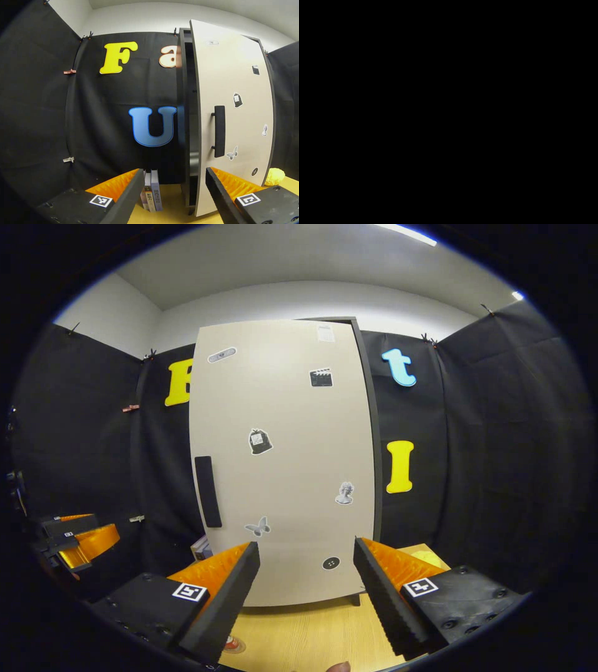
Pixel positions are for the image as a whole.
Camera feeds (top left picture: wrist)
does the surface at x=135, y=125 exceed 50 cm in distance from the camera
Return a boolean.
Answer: True
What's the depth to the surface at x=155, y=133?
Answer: Approximately 88.7 cm
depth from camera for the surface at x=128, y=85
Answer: Approximately 92.1 cm
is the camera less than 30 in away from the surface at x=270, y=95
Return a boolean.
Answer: True
